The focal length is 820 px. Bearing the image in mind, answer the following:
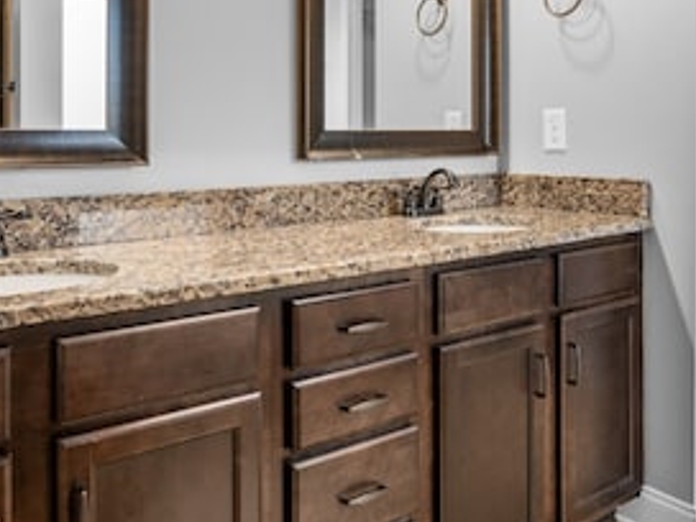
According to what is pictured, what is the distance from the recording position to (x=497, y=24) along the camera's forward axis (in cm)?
264

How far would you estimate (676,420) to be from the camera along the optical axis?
2347mm

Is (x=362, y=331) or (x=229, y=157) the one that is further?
(x=229, y=157)

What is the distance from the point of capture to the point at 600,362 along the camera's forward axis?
2267 mm

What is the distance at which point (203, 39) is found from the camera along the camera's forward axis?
2.02m

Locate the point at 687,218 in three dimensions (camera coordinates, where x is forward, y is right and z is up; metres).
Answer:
(2.26, 0.94, 0.12)

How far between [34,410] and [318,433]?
0.57m

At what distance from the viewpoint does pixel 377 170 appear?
2.45m

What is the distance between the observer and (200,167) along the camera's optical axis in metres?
2.05

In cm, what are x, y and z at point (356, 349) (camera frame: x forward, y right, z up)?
(169, 2, -17)

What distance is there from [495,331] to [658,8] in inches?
41.5

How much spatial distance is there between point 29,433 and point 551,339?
1.31 m

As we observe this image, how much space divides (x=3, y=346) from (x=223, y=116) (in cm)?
100

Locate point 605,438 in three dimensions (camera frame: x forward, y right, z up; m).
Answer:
(2.30, 0.70, -0.48)

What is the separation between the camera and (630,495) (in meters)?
2.41

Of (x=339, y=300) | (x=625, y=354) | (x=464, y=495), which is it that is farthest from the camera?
(x=625, y=354)

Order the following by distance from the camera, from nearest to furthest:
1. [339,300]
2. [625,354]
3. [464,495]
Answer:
[339,300] → [464,495] → [625,354]

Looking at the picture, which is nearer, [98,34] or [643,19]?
[98,34]

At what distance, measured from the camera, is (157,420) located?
141 cm

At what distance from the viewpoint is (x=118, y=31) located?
1862 mm

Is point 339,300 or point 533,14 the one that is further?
point 533,14

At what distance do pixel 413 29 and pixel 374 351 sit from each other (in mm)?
1170

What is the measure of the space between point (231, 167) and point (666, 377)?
1.36 metres
